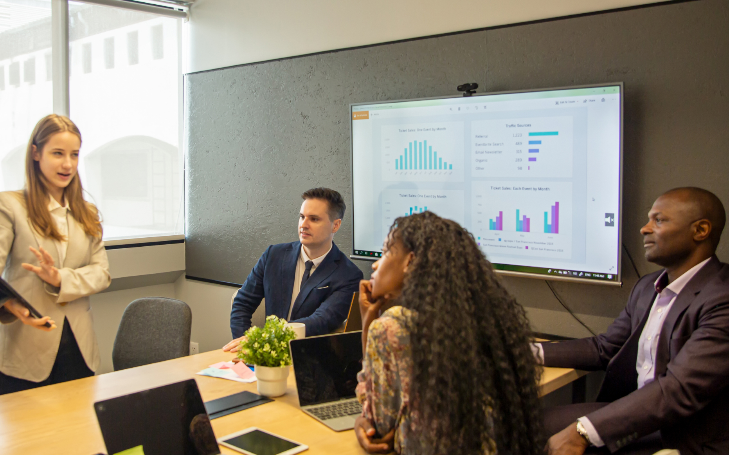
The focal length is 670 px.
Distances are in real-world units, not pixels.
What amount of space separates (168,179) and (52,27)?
1.29 metres

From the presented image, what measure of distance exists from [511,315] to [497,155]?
165cm

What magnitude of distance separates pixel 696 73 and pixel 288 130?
230 cm

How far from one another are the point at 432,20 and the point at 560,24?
0.69m

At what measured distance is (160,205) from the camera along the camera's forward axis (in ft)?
15.9

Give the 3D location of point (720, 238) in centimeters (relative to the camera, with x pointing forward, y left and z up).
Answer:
(282, -144, -5)

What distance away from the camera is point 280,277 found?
3.38 m

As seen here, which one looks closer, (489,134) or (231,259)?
(489,134)

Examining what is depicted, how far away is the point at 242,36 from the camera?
449 centimetres

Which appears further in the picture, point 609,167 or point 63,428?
point 609,167

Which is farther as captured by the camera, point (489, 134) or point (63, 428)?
point (489, 134)

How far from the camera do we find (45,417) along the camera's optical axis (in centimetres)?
195

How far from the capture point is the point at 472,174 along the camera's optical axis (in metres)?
3.30

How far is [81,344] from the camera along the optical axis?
98.9 inches

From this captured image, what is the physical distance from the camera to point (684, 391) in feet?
6.75

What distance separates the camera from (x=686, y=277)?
91.7 inches

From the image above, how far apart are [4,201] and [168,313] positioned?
87 cm

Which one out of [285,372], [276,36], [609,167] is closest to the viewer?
[285,372]

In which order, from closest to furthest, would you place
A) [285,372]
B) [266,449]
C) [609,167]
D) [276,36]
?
[266,449] → [285,372] → [609,167] → [276,36]

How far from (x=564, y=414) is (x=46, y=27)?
3.83m

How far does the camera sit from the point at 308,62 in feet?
13.4

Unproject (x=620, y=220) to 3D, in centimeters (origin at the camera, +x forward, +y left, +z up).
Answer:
(289, -107, 3)

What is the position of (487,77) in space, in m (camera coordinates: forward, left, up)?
(3.34, -0.60, 0.74)
